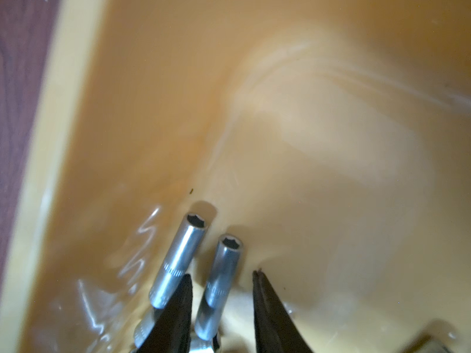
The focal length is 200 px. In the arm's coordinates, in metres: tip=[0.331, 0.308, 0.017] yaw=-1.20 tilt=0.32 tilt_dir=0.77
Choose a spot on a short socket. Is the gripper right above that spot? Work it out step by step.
Short socket: at (192, 228)
Where the gripper would land: (227, 286)
Gap right in the image ≈ -0.016 m
Gap up in the image ≈ 0.029 m
Image right, in the arm's axes = (cos(yaw), sin(yaw)) = (cos(-1.20), sin(-1.20)) = (0.362, -0.932)
Image up, in the arm's axes = (-sin(yaw), cos(yaw)) = (0.932, 0.362)
Move = gap right * image right + gap up * image up = -0.016 * (0.362, -0.932) + 0.029 * (0.932, 0.362) = (0.021, 0.025) m
Target = tip + move = (0.331, 0.308) + (0.021, 0.025) = (0.352, 0.333) m
Distance to move = sqrt(0.021^2 + 0.025^2) = 0.033 m
Lined up (within 0.02 m)? 0.033 >= 0.02, so no
